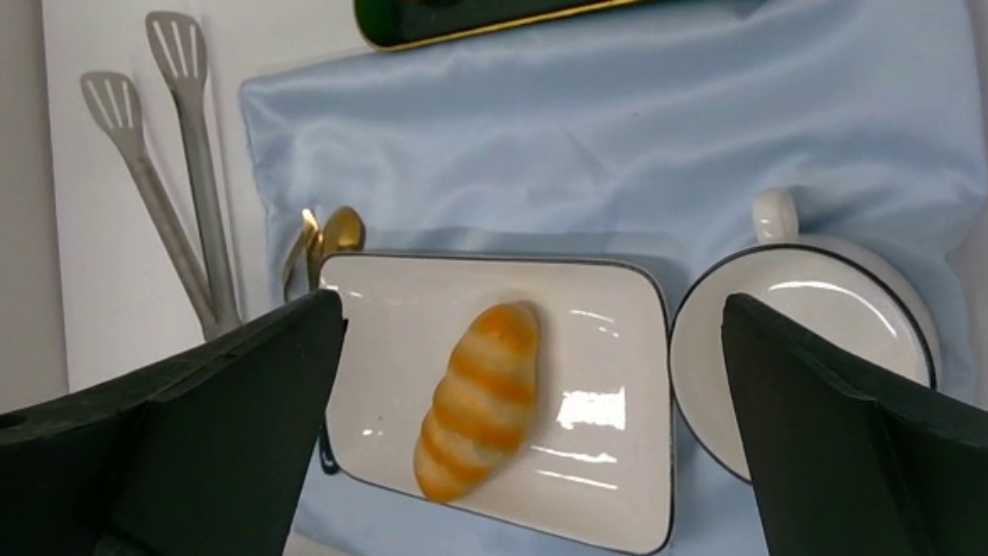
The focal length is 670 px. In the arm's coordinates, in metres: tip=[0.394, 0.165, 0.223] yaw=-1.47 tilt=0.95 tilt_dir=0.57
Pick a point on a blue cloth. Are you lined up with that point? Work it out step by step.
Blue cloth: pixel (625, 134)
Spot straight below the gripper: (736, 250)
Gap right in the image ≈ -0.070 m
Gap up in the image ≈ 0.052 m
Image right, in the arm's axes = (cos(yaw), sin(yaw)) = (cos(-1.47), sin(-1.47)) = (0.101, -0.995)
Image up, in the arm's axes = (-sin(yaw), cos(yaw)) = (0.995, 0.101)
Move = gap right * image right + gap up * image up = -0.070 * (0.101, -0.995) + 0.052 * (0.995, 0.101) = (0.045, 0.075) m
Goal = tip + move = (0.394, 0.165) + (0.045, 0.075) = (0.439, 0.240) m
Length of the move = sqrt(0.045^2 + 0.075^2) = 0.087 m
Lined up (within 0.02 m)? 0.087 >= 0.02, so no
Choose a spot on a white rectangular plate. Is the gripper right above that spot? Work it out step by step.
White rectangular plate: pixel (591, 475)
Spot straight below the gripper: (736, 250)
Gap right in the image ≈ -0.086 m
Gap up in the image ≈ -0.131 m
Image right, in the arm's axes = (cos(yaw), sin(yaw)) = (cos(-1.47), sin(-1.47)) = (0.101, -0.995)
Image up, in the arm's axes = (-sin(yaw), cos(yaw)) = (0.995, 0.101)
Move = gap right * image right + gap up * image up = -0.086 * (0.101, -0.995) + (-0.131) * (0.995, 0.101) = (-0.139, 0.072) m
Goal = tip + move = (0.394, 0.165) + (-0.139, 0.072) = (0.255, 0.237) m
Length of the move = sqrt((-0.139)^2 + 0.072^2) = 0.157 m
Lined up (within 0.02 m)? 0.157 >= 0.02, so no
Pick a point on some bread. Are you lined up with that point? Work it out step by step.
Bread: pixel (478, 419)
Spot straight below the gripper: (736, 250)
Gap right in the image ≈ -0.140 m
Gap up in the image ≈ -0.101 m
Image right, in the arm's axes = (cos(yaw), sin(yaw)) = (cos(-1.47), sin(-1.47)) = (0.101, -0.995)
Image up, in the arm's axes = (-sin(yaw), cos(yaw)) = (0.995, 0.101)
Move = gap right * image right + gap up * image up = -0.140 * (0.101, -0.995) + (-0.101) * (0.995, 0.101) = (-0.115, 0.129) m
Goal = tip + move = (0.394, 0.165) + (-0.115, 0.129) = (0.279, 0.294) m
Length of the move = sqrt((-0.115)^2 + 0.129^2) = 0.173 m
Lined up (within 0.02 m)? 0.173 >= 0.02, so no
